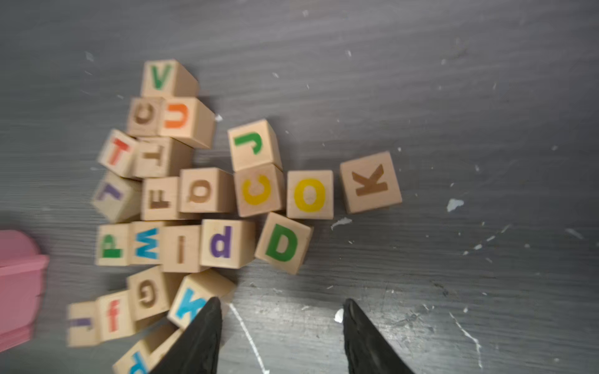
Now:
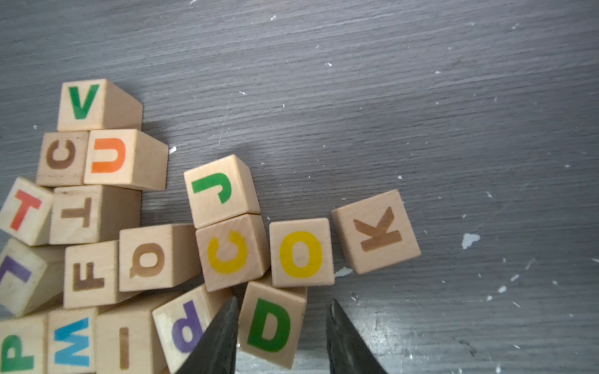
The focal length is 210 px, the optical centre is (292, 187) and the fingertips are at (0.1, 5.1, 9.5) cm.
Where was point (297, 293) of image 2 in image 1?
[305, 223]
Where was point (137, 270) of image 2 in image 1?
[192, 198]
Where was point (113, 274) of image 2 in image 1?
[176, 199]
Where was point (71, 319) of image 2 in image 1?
[147, 227]
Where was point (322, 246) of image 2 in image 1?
[326, 191]
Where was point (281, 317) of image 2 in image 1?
[291, 238]
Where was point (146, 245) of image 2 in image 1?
[199, 180]
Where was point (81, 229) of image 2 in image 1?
[155, 167]
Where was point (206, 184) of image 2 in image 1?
[243, 139]
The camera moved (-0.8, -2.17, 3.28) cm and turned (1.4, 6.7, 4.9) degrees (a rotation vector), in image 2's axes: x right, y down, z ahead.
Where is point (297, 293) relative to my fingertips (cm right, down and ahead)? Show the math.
Same point in image 1: (305, 223)
Lens distortion: small
Corrected for the turn = (305, 223) rotated by (-1.4, -6.7, -4.9) degrees = (284, 228)
Parallax in y = 228 - 293 = -65 px
Pixels from centre = 228 - 187 = 41 px
Depth = (focal length * move down - pixels from centre * move ahead) / parallax = (210 * (-2.17) - 41 * 3.28) / (-65) = (-455.7 - 134.48) / (-65) = -590.18 / (-65) = 9.1 cm
Right of the camera: about 0.2 cm
Down from the camera: about 4.2 cm
From the fingertips = (right, down, depth) - fingertips = (0.2, 4.2, 9.1) - (0.1, 5.1, 9.5) = (0.1, -0.9, -0.4) cm
Between the fingers? yes
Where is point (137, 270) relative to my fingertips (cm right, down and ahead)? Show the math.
Same point in image 1: (192, 198)
Lens distortion: small
Corrected for the turn = (192, 198) rotated by (-1.4, -6.7, -4.9) degrees = (161, 214)
Parallax in y = 214 - 270 = -56 px
Pixels from centre = 214 - 187 = 27 px
Depth = (focal length * move down - pixels from centre * move ahead) / parallax = (210 * (-2.17) - 27 * 3.28) / (-56) = (-455.7 - 88.56) / (-56) = -544.26 / (-56) = 9.7 cm
Right of the camera: about -7.2 cm
Down from the camera: about 3.6 cm
From the fingertips = (right, down, depth) - fingertips = (-7.2, 3.6, 9.7) - (0.1, 5.1, 9.5) = (-7.3, -1.5, 0.2) cm
Between the fingers? no
